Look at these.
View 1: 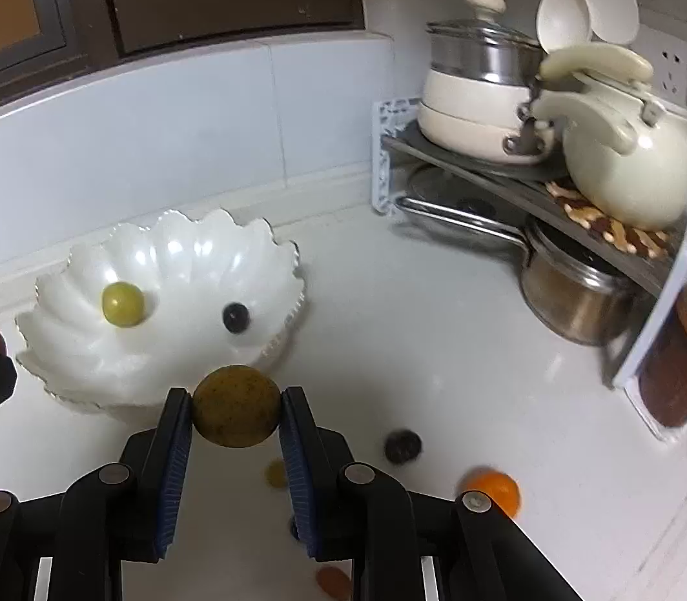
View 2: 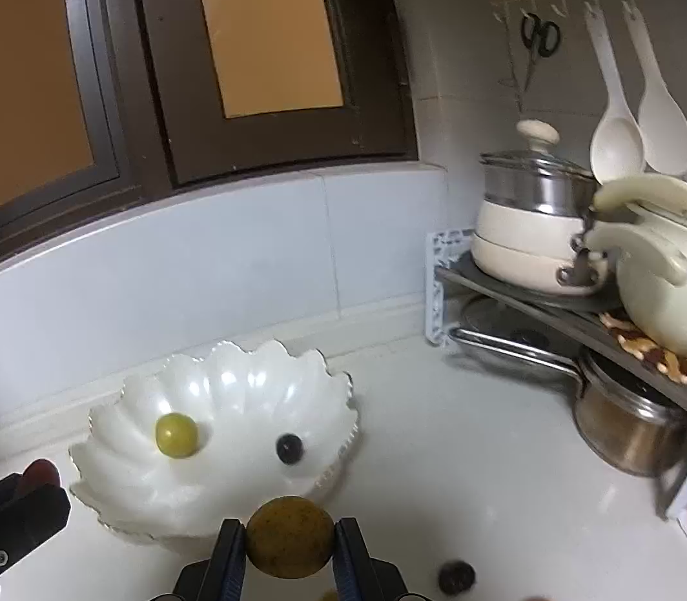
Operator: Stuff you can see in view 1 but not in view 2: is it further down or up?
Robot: down
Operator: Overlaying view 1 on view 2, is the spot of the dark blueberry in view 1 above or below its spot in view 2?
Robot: above
